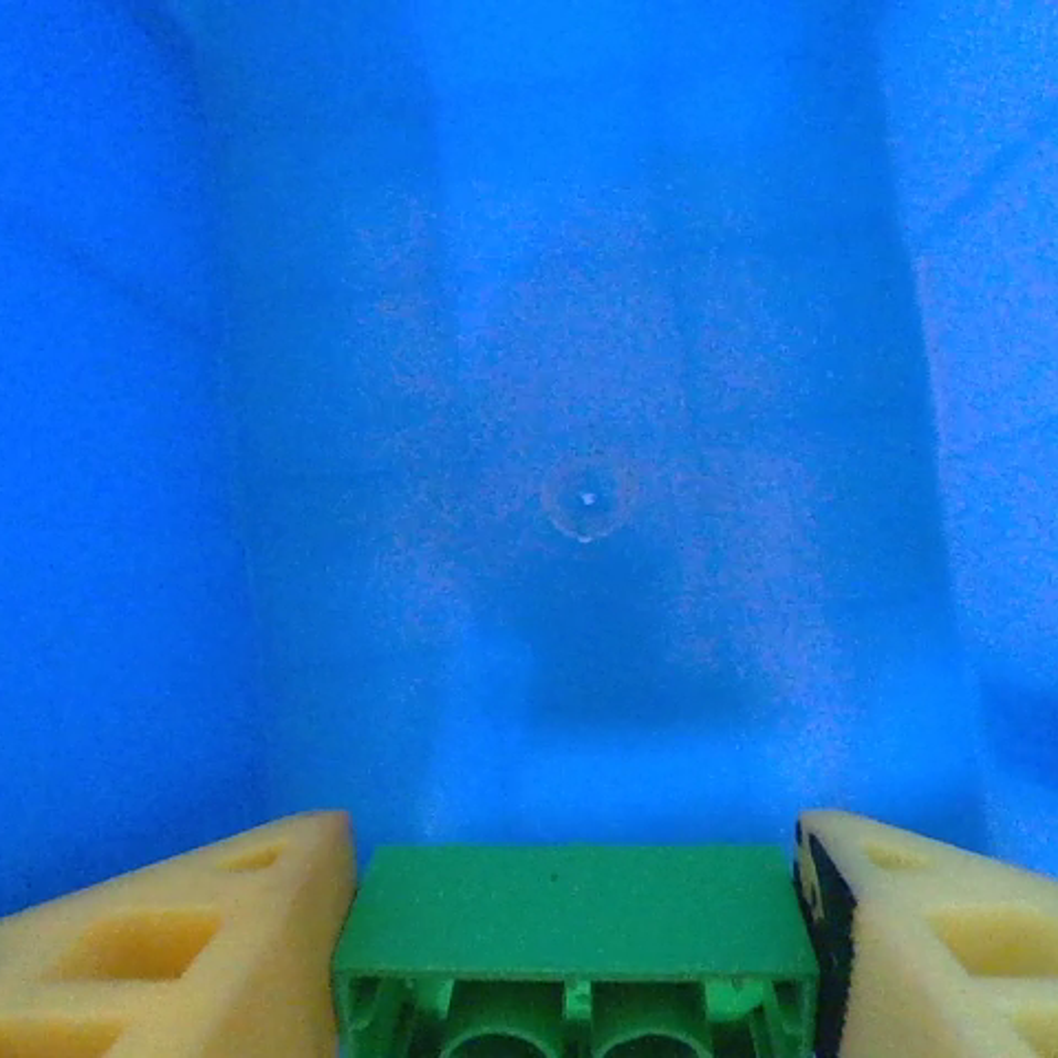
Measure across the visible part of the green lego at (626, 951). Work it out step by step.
True size ~ 4.5 cm
Edges: (336, 951), (812, 951)
Size in pixels = 812 - 336 = 476 px
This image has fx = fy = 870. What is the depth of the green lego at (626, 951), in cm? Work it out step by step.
Depth = focal length * true size / size in pixels = 870 * 4.5 / 476 = 8.2 cm
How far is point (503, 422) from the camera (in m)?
0.156
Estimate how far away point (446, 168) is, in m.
0.158
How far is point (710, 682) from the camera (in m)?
0.152
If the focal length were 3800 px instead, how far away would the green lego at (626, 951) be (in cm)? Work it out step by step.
Depth = focal length * true size / size in pixels = 3800 * 4.5 / 476 = 35.9 cm
